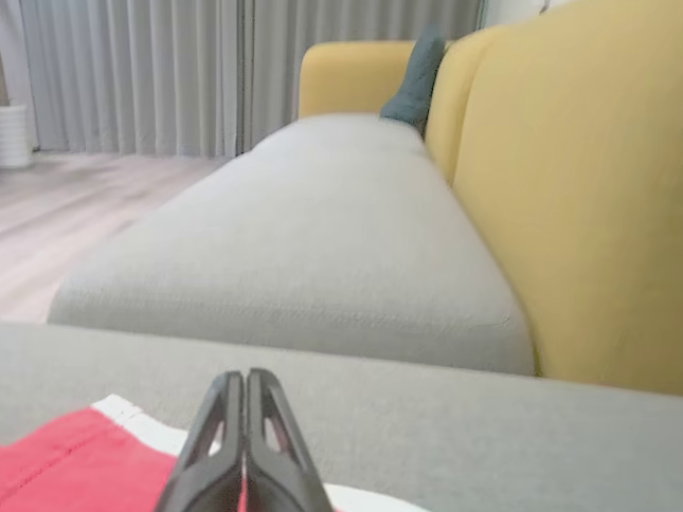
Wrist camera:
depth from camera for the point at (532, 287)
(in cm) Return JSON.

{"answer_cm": 66.1}

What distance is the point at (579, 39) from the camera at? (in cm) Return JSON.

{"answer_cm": 69.3}

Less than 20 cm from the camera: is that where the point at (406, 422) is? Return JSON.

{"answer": false}

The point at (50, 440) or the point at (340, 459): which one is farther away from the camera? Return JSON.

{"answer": "point at (340, 459)"}

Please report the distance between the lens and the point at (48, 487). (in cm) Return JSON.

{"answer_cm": 14.8}

